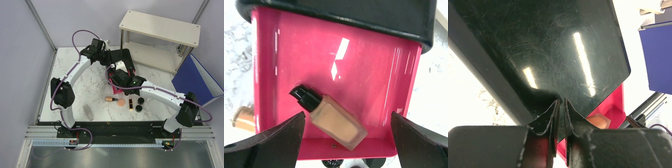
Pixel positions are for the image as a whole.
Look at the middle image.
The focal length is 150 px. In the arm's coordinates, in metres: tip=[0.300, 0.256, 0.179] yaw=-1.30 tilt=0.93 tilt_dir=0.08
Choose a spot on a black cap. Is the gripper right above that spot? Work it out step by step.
Black cap: at (309, 100)
Going straight down, the gripper lands at: (341, 114)
Offset right in the image ≈ -0.035 m
Offset up in the image ≈ 0.016 m
Image right, in the arm's axes = (cos(yaw), sin(yaw)) = (cos(-1.30), sin(-1.30)) = (0.267, -0.964)
Image up, in the arm's axes = (-sin(yaw), cos(yaw)) = (0.964, 0.267)
Move = offset right × image right + offset up × image up = -0.035 × (0.267, -0.964) + 0.016 × (0.964, 0.267) = (0.006, 0.038) m
Goal = tip + move = (0.300, 0.256) + (0.006, 0.038) = (0.306, 0.294) m
Length of the move = √(0.006² + 0.038²) = 0.038 m
Lined up (within 0.02 m)? 0.038 ≥ 0.02, so no
